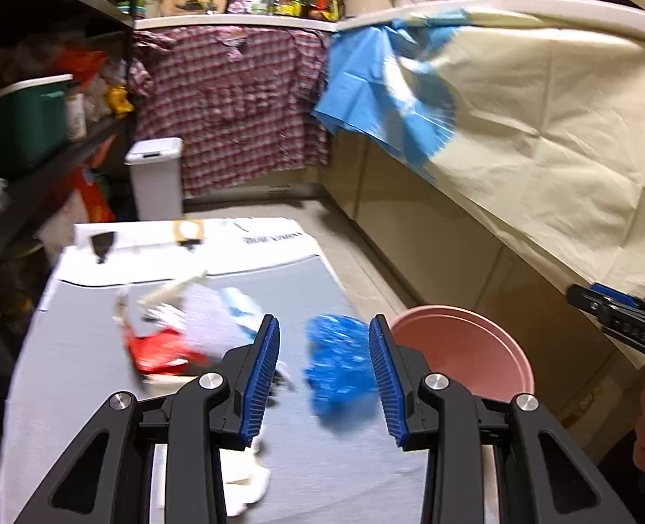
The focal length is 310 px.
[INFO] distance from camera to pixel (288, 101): 1.108m
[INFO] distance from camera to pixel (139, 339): 0.288m
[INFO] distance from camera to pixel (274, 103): 1.105m
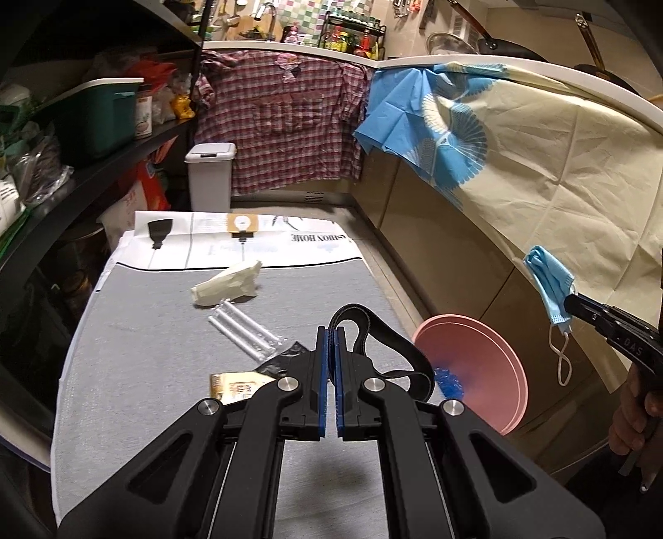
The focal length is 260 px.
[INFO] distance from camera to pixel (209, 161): 0.790m
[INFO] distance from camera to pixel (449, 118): 0.547m
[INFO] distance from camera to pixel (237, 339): 0.278m
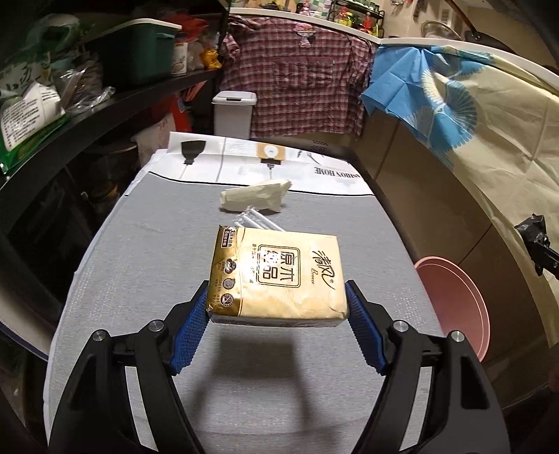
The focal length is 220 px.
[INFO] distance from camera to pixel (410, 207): 0.695m
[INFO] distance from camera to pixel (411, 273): 0.259m
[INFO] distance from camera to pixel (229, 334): 0.182m
